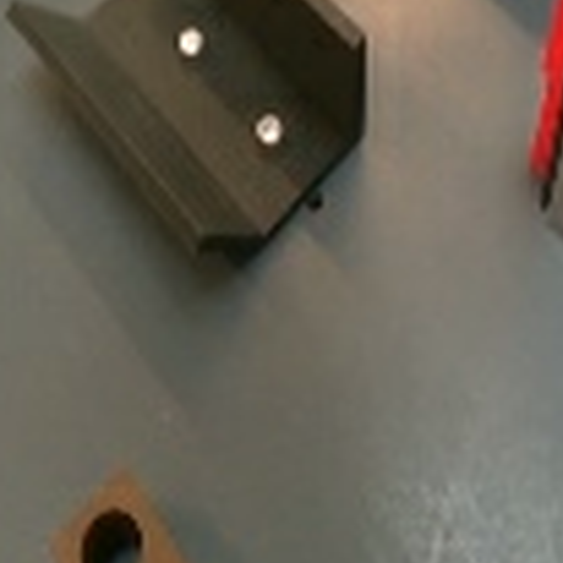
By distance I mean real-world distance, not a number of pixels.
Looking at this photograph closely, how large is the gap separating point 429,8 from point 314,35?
78 mm

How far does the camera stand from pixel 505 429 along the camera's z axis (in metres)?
0.307

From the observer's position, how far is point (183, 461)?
0.311 metres

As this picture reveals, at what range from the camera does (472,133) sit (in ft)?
1.160

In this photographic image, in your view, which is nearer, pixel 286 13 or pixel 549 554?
pixel 549 554

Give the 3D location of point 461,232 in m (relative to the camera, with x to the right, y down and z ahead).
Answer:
(0.072, -0.015, 0.337)

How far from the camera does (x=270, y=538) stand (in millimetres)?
299

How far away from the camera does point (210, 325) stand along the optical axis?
1.081ft

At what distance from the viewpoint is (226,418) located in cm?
31.6

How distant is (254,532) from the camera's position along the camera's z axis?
0.984 feet

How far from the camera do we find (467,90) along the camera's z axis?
1.187ft

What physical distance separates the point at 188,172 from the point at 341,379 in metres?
0.084

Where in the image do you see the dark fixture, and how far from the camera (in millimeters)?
(210, 101), 359 millimeters

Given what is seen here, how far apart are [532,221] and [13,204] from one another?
0.691ft

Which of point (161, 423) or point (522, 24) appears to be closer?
point (161, 423)

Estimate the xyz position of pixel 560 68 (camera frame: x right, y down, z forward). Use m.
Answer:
(0.100, -0.057, 0.297)

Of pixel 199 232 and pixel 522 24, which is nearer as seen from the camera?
pixel 199 232

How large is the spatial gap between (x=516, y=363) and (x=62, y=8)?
0.234m
